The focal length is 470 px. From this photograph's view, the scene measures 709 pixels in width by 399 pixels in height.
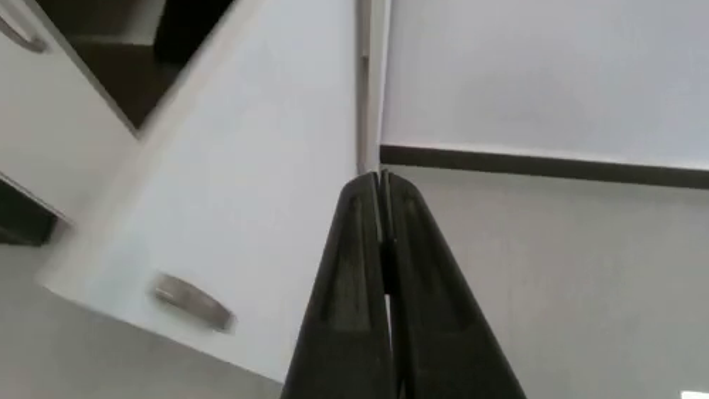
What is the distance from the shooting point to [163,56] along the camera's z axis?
492mm

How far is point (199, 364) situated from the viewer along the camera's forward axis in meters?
0.87

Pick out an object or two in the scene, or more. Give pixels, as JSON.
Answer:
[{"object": "door handle", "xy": [190, 300]}]

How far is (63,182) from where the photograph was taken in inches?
29.58

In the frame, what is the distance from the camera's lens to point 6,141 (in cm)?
64.8
